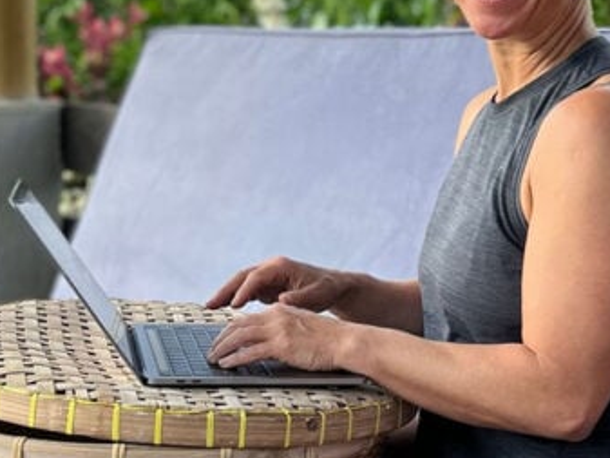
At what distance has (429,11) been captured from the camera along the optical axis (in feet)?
13.6

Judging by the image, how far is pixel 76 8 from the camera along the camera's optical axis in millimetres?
5219

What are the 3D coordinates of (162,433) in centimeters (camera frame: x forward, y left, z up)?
(132, 13, -19)

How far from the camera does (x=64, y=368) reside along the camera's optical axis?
1.46 m

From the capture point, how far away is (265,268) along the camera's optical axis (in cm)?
179

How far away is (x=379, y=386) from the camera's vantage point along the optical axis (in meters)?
1.47

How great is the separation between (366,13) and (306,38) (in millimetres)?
2124

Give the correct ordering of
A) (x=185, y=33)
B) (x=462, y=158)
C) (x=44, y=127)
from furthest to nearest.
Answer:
(x=44, y=127) > (x=185, y=33) > (x=462, y=158)

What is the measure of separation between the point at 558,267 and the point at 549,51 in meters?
0.30

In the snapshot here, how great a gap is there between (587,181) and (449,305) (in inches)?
10.7

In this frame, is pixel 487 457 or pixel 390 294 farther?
pixel 390 294

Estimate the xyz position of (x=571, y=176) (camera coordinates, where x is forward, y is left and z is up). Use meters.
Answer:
(1.35, -0.24, 0.05)

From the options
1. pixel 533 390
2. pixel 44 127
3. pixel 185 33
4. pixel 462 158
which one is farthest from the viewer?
pixel 44 127

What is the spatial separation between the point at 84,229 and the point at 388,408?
1.52 meters

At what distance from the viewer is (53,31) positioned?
17.4ft

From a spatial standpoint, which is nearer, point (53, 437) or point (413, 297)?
point (53, 437)

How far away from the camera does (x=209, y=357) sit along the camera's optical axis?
147 centimetres

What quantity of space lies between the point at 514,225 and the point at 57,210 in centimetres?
235

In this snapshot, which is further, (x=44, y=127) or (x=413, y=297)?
(x=44, y=127)

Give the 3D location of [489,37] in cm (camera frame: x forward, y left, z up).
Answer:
(154, -19, 20)

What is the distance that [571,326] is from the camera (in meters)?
1.33

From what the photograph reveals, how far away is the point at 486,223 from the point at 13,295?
89.9 inches

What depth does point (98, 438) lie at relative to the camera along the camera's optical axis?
4.44 feet
